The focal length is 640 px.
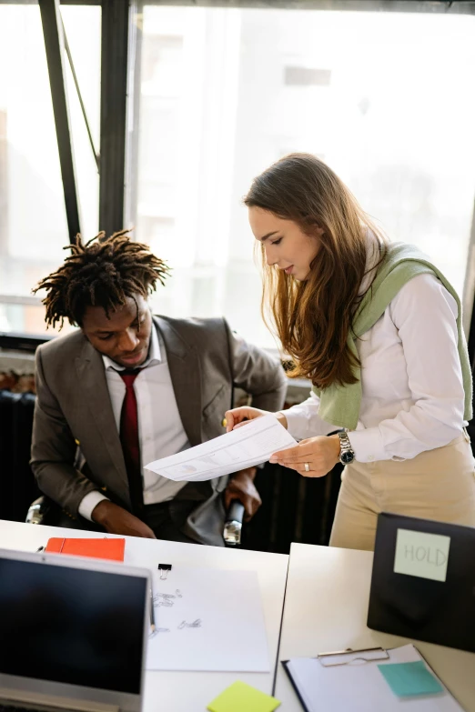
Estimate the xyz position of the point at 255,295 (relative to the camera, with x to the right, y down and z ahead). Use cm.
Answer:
(7, -24, 253)

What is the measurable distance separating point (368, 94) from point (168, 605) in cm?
181

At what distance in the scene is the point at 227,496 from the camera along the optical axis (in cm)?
194

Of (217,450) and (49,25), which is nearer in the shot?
(217,450)

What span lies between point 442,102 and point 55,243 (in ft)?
5.10

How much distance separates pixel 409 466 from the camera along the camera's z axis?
4.65 feet

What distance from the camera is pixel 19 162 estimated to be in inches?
98.8

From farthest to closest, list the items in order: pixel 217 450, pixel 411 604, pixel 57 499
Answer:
pixel 57 499
pixel 217 450
pixel 411 604

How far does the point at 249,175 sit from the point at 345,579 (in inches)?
62.1

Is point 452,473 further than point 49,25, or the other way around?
point 49,25

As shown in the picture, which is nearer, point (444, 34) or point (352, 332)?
point (352, 332)

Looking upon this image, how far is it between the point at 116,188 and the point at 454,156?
1.23 meters

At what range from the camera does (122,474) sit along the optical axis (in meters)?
1.89

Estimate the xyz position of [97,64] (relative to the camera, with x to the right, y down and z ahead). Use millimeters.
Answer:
(-504, -1053, 2303)

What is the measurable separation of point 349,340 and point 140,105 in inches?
57.2

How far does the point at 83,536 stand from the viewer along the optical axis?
1434 millimetres

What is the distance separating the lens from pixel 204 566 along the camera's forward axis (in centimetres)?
134

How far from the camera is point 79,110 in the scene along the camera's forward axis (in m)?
2.36

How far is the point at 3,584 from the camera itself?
2.95ft

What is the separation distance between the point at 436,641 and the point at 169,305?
1741 millimetres

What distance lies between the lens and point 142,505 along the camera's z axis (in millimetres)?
1935

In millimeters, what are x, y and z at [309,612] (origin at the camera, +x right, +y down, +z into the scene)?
(137, 487, 1211)

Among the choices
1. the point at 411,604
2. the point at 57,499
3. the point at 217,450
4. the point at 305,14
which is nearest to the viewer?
the point at 411,604
